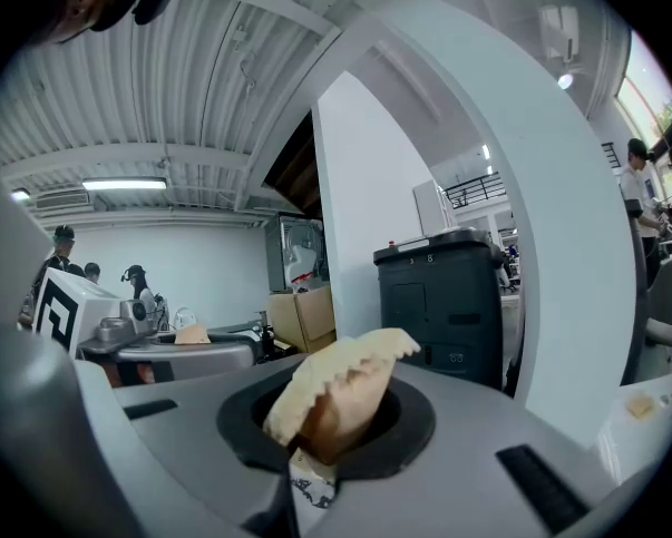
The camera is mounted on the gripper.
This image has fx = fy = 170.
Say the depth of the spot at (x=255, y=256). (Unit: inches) 126.5
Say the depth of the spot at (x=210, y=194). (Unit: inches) 92.9
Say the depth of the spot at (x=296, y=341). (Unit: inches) 36.5
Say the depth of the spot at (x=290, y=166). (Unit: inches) 74.6
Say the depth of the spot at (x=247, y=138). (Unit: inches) 59.4
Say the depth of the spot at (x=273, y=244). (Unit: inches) 70.8
